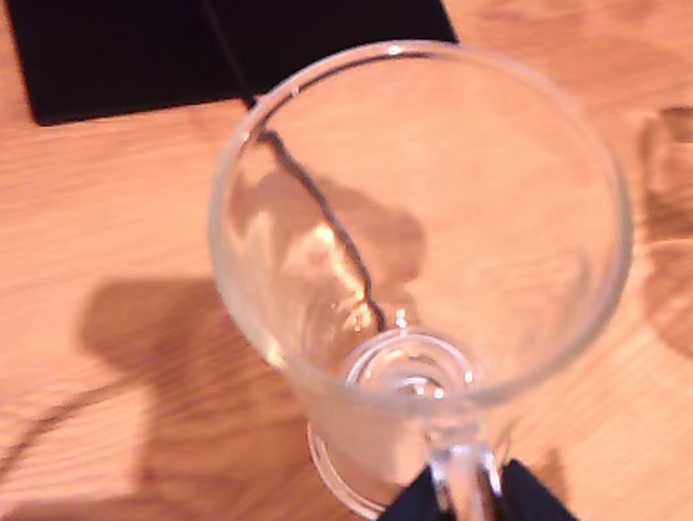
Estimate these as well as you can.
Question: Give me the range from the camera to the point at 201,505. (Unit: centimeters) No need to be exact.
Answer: 28 cm.

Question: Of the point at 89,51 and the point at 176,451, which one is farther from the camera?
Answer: The point at 89,51.

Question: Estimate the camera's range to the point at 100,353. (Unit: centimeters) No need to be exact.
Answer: 30 cm.

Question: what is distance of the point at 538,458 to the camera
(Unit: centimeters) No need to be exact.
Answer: 31 cm.

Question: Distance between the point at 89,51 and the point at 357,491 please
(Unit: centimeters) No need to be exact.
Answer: 21 cm.

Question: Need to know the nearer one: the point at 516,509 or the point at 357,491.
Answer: The point at 516,509.

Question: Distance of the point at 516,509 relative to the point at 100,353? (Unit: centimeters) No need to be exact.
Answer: 23 cm.

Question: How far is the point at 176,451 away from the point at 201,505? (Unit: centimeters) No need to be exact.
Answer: 2 cm.

